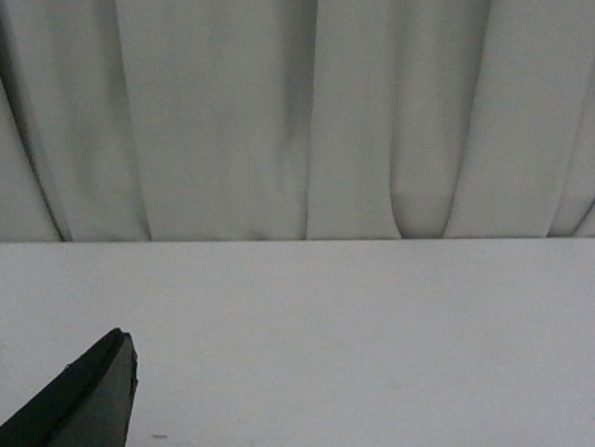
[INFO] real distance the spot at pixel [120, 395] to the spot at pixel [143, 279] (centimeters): 45.9
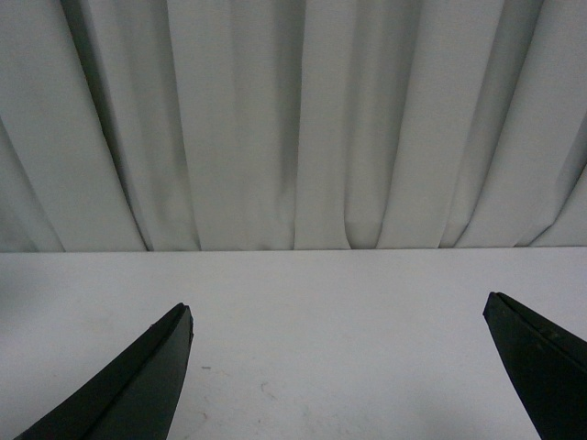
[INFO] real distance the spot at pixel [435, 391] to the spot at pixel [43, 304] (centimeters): 49.9
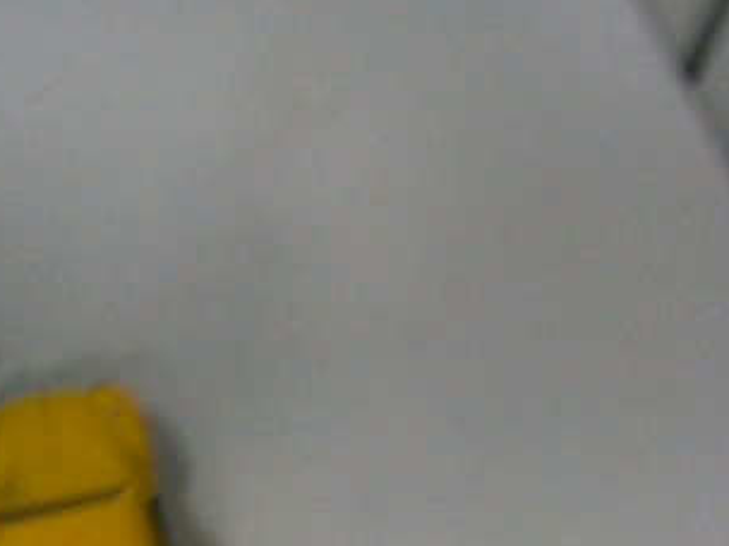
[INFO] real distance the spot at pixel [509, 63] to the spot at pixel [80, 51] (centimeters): 15.8
